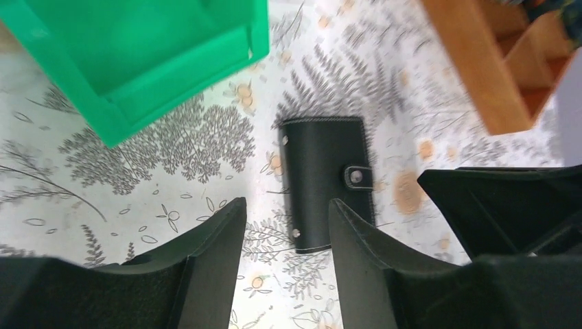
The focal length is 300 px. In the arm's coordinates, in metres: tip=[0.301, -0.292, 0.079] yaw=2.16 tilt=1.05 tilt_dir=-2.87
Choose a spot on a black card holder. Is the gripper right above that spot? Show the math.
Black card holder: pixel (324, 152)
Where the gripper would land: (238, 201)
Gap right in the image ≈ 0.064 m
Gap up in the image ≈ 0.039 m
Image right, in the arm's axes = (cos(yaw), sin(yaw)) = (cos(2.16), sin(2.16)) = (-0.556, 0.831)
Image up, in the arm's axes = (-sin(yaw), cos(yaw)) = (-0.831, -0.556)
Move = gap right × image right + gap up × image up = 0.064 × (-0.556, 0.831) + 0.039 × (-0.831, -0.556) = (-0.068, 0.031) m
New position = tip + move = (0.301, -0.292) + (-0.068, 0.031) = (0.233, -0.261) m
Length of the move = √((-0.068)² + 0.031²) = 0.075 m
Lined up (within 0.02 m)? 0.075 ≥ 0.02, so no
